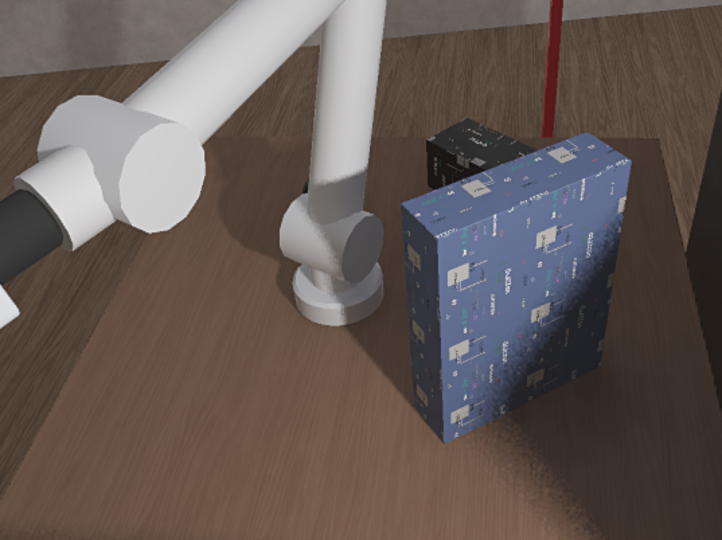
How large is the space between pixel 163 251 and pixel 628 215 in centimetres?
61.5

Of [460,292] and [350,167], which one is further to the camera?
[350,167]

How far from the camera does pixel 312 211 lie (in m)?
0.906

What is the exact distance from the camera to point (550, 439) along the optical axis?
81.2 cm

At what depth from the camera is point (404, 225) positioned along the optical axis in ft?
2.305

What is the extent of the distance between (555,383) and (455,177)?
0.354 meters

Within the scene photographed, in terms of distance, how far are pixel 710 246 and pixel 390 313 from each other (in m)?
0.525

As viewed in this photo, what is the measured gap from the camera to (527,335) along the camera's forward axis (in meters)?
0.782

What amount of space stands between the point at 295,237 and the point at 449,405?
26.5 cm

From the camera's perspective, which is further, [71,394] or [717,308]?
[717,308]

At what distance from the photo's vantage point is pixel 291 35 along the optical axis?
27.44 inches

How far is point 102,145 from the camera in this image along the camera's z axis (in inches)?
22.29

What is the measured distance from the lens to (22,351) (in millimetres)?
2149

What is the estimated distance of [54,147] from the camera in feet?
1.935

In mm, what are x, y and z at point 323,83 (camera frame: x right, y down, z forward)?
(-39, -192, 848)

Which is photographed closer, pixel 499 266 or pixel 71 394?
pixel 499 266

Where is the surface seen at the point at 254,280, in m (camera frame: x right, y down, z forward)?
(-0.134, 0.013, 1.038)
